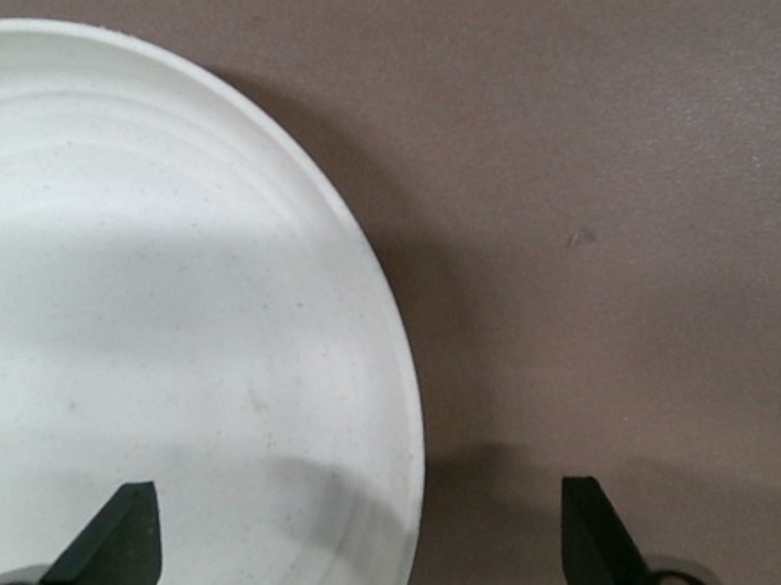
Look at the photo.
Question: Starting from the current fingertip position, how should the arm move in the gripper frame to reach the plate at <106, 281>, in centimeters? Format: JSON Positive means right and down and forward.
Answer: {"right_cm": -7, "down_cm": -5, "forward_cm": 2}

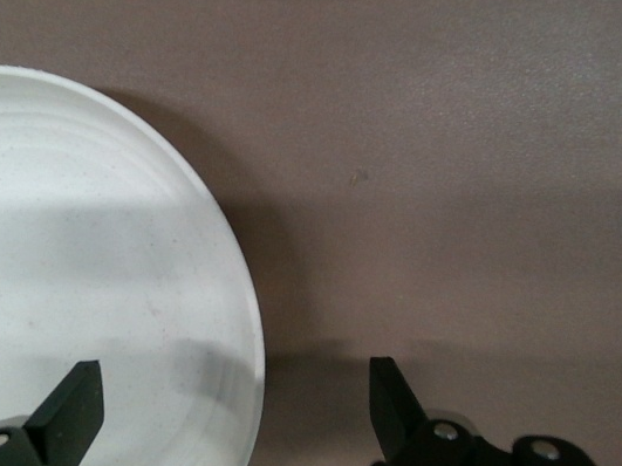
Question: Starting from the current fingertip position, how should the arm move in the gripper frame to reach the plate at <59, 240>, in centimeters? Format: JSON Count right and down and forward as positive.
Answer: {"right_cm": -7, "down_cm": -4, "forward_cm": 2}

